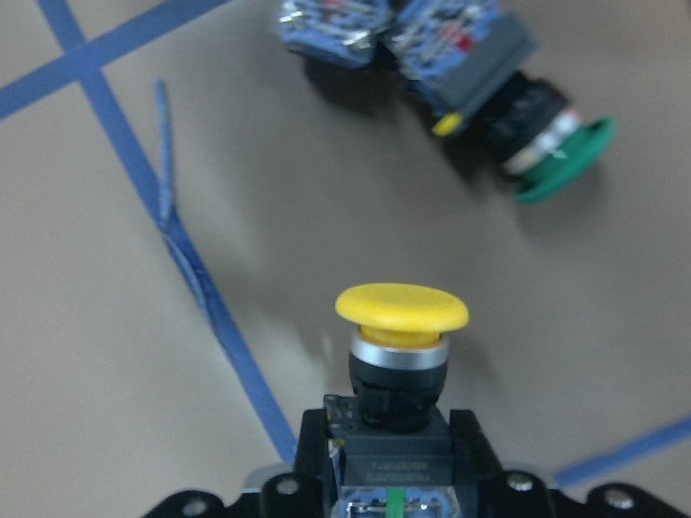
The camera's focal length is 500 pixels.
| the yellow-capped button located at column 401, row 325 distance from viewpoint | 0.140 m |
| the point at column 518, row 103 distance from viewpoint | 0.161 m |
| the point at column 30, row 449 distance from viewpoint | 0.216 m |
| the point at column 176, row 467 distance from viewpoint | 0.217 m |
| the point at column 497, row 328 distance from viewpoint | 0.206 m |
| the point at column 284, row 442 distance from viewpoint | 0.214 m |
